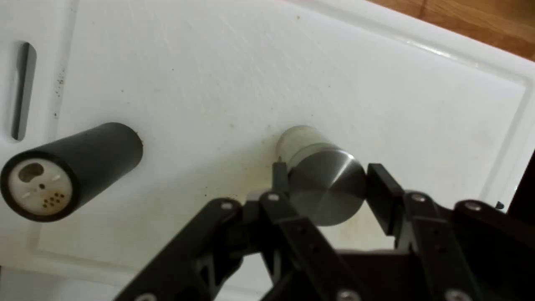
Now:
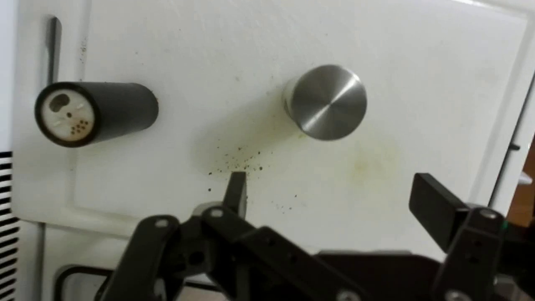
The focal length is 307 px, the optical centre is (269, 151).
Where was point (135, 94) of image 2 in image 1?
[117, 142]
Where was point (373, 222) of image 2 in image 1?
hidden
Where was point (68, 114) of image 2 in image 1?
[41, 186]
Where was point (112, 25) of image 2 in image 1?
[96, 59]
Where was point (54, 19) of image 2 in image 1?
[27, 44]
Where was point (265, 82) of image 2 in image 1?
[261, 131]
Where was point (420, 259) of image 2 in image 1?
on the gripper
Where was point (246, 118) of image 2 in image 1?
[238, 166]
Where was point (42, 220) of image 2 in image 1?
[4, 264]
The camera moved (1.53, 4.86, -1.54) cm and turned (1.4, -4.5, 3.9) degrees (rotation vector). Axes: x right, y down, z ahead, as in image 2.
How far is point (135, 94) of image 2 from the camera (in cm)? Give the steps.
Match in image 1: (117, 142)
Lens distortion: small
Corrected for the turn = (117, 142) rotated by (-1.4, 4.5, -3.9) degrees = (146, 159)
Disparity in y = 159 - 94 = 65 px
Pixels from centre = 159 - 151 = 8 px
Depth = (focal length * move down - pixels from centre * move ahead) / disparity = (307 * 4.86 - 8 * (-1.54)) / 65 = (1492.02 - (-12.32)) / 65 = 1504.34 / 65 = 23.1 cm
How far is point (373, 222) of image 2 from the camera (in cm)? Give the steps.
Match in image 1: hidden, so can't triangulate
Depth ≈ 29.6 cm
